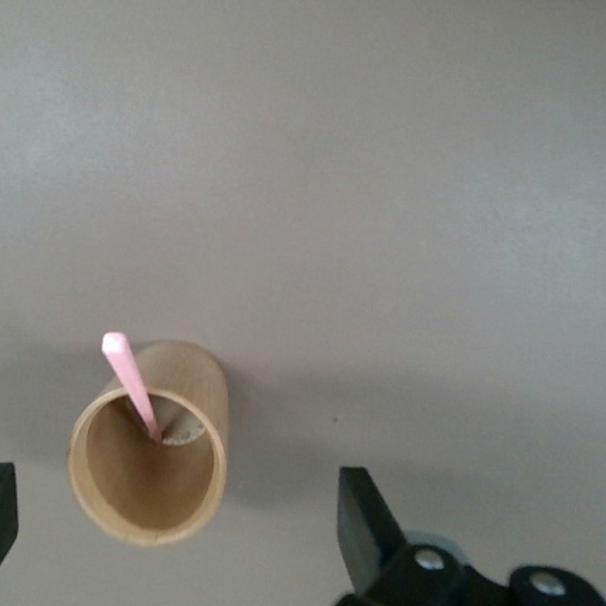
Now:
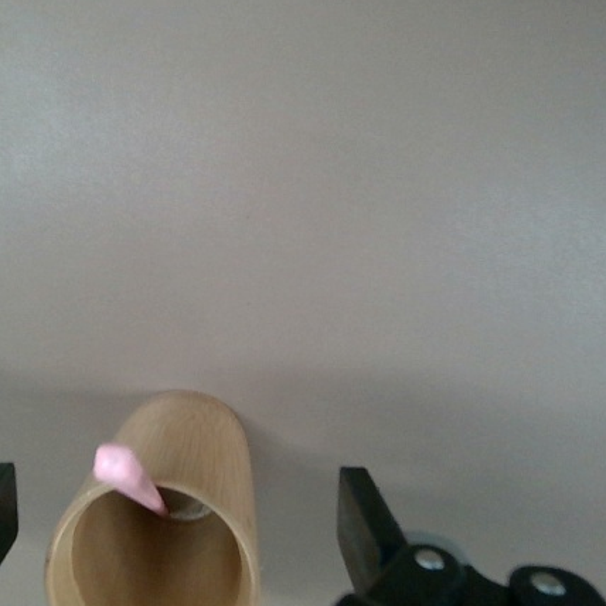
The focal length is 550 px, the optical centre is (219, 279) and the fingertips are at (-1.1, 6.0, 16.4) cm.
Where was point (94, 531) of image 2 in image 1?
[102, 437]
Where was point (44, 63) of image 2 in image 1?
[50, 70]
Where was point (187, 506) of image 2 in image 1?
[178, 433]
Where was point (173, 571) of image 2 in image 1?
[165, 476]
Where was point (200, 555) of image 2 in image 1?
[186, 466]
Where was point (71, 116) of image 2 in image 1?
[74, 115]
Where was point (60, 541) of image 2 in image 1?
[77, 437]
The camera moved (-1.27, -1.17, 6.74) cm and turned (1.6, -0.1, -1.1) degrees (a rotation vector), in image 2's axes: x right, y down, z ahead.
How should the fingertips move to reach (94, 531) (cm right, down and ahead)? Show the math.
In image 1: (102, 437)
Lens distortion: small
Without the rotation = (102, 437) rotated by (-1.6, 0.1, 1.1) degrees = (99, 451)
Parallax in y = 451 - 531 = -80 px
Pixels from centre = 451 - 279 = 172 px
Depth = (focal length · move down - pixels from centre · move ahead) / parallax = (550 · (-1.17) - 172 · 6.74) / (-80) = (-643.5 - 1159.28) / (-80) = -1802.78 / (-80) = 22.5 cm
Right of the camera = (x - centre x) · depth / focal length = (94 - 219) · 22.5 / 550 = -5.1 cm
Down from the camera = (y - centre y) · depth / focal length = (531 - 279) · 22.5 / 550 = 10.3 cm
Offset = (right, down, depth) - fingertips = (-5.1, 10.3, 22.5) - (-1.1, 6.0, 16.4) = (-4.0, 4.3, 6.1) cm
If I closed now, would that point be between the fingertips? no
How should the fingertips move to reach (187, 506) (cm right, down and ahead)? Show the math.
In image 1: (178, 433)
Lens distortion: small
Without the rotation = (178, 433) rotated by (-1.6, 0.1, 1.1) degrees = (176, 449)
Parallax in y = 449 - 506 = -57 px
Pixels from centre = 449 - 279 = 170 px
Depth = (focal length · move down - pixels from centre · move ahead) / parallax = (550 · (-1.17) - 170 · 6.74) / (-57) = (-643.5 - 1145.8) / (-57) = -1789.3 / (-57) = 31.4 cm
Right of the camera = (x - centre x) · depth / focal length = (187 - 219) · 31.4 / 550 = -1.8 cm
Down from the camera = (y - centre y) · depth / focal length = (506 - 279) · 31.4 / 550 = 13.0 cm
Offset = (right, down, depth) - fingertips = (-1.8, 13.0, 31.4) - (-1.1, 6.0, 16.4) = (-0.7, 7.0, 15.0) cm
If I closed now, would that point be between the fingertips? no
